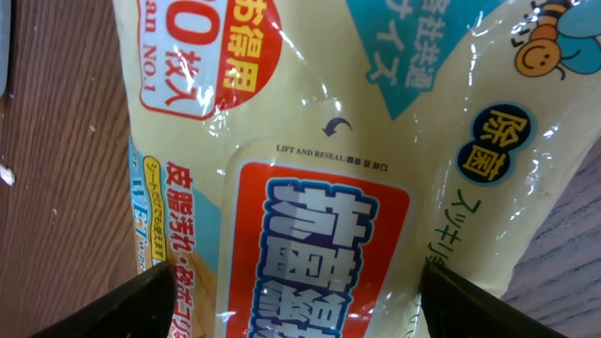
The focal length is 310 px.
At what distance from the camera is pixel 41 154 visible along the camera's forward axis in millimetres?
166

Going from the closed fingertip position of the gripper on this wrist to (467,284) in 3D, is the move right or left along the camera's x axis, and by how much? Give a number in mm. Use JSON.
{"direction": "right", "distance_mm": 43}

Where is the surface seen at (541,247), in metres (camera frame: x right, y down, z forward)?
(0.080, 0.026, 0.099)

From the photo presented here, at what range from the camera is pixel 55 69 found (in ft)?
0.46

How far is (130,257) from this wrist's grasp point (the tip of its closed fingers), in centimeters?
12.6

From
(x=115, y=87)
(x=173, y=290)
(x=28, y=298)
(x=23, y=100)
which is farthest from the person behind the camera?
(x=28, y=298)

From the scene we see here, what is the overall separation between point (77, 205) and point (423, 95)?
189mm

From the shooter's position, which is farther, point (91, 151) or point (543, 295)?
point (91, 151)

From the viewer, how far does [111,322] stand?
2.50 inches

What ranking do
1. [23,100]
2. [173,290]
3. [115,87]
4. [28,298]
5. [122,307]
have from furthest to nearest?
[28,298], [23,100], [115,87], [173,290], [122,307]

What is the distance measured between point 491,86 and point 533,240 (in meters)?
0.06

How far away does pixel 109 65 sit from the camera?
12.9cm

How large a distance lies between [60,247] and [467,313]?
0.23 meters

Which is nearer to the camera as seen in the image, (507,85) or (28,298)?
(507,85)

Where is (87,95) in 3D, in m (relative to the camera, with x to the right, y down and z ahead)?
(-0.097, -0.033, 0.139)

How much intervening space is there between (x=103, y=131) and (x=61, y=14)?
0.167ft

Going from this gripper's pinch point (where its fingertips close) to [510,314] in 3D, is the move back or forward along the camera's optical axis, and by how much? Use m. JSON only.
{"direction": "back", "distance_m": 0.033}

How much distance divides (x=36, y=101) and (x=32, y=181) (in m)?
0.06

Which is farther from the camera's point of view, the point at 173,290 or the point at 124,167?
the point at 124,167

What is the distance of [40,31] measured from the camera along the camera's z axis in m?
0.13

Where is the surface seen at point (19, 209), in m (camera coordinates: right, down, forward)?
(-0.180, 0.027, 0.195)

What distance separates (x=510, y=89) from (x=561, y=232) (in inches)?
2.15

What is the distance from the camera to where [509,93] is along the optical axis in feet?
0.24

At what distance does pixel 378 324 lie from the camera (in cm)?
9.2

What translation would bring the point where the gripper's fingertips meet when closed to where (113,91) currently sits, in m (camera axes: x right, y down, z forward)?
(-0.081, -0.068, 0.038)

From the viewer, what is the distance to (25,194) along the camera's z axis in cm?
18.6

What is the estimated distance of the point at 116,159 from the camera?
148mm
